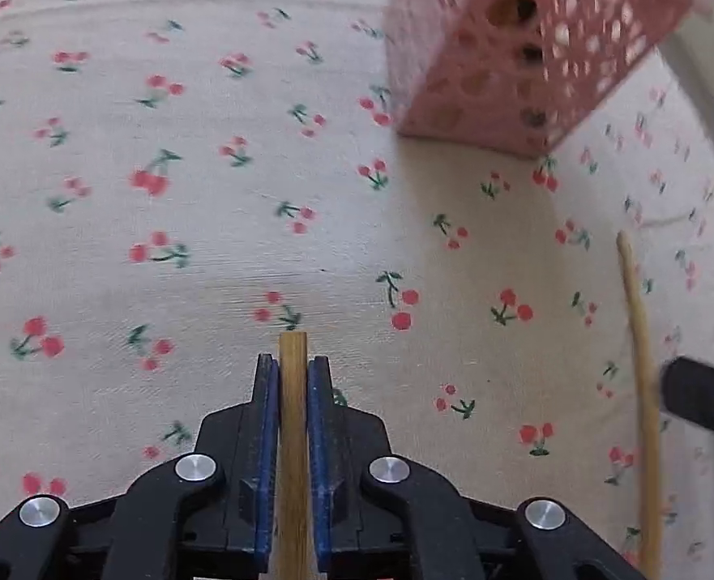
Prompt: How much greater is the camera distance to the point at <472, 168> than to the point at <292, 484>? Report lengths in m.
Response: 0.06

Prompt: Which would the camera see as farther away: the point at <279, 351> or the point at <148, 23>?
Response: point at <148, 23>

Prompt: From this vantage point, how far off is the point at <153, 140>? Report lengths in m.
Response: 0.14

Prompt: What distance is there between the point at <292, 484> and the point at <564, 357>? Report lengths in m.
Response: 0.10

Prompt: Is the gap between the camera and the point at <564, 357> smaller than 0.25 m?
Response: Yes

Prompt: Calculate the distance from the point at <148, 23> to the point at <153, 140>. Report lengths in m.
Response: 0.06

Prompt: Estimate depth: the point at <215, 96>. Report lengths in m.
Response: 0.15

